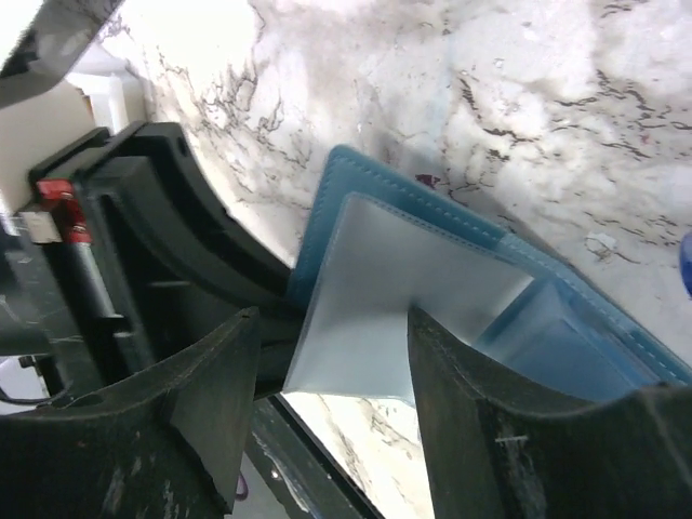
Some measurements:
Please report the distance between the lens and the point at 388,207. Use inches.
I'd estimate 4.7 in.
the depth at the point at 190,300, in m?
The point at 190,300 sits about 0.144 m away.
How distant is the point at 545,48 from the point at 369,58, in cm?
6.7 cm
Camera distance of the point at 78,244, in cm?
Depth: 12.1 cm.
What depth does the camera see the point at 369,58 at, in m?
Its depth is about 0.156 m.
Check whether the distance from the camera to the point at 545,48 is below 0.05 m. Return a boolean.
False
